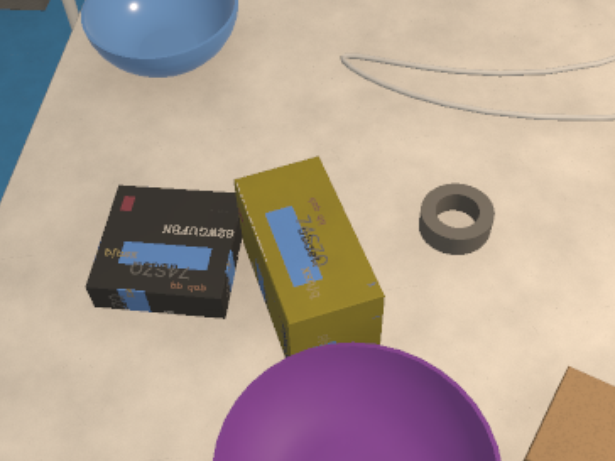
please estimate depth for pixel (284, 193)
54.3 cm
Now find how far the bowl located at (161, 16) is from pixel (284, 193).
31.8 cm
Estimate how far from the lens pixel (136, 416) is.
52.5 cm
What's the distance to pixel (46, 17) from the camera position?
203.5 cm
